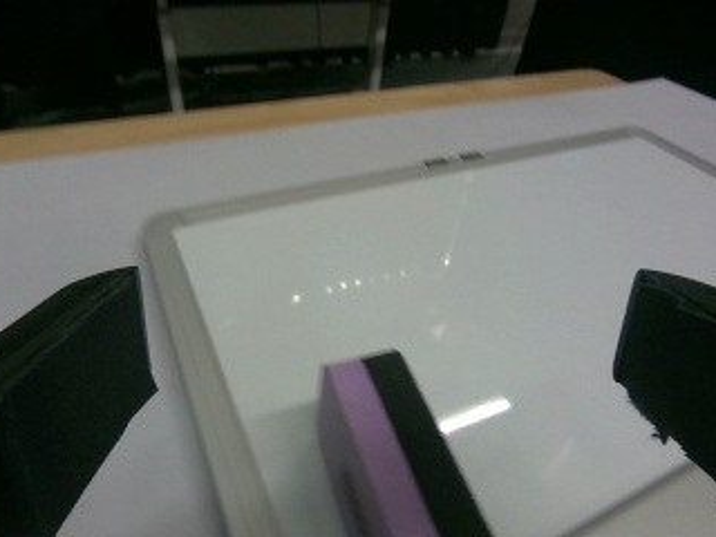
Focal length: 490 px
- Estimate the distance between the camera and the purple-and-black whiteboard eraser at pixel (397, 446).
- ~14.7 cm
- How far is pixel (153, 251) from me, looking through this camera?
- ~27.3 cm
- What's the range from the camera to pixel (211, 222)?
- ~30.0 cm
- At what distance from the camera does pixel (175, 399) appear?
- ~21.2 cm
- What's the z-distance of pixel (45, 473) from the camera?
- ~6.1 cm
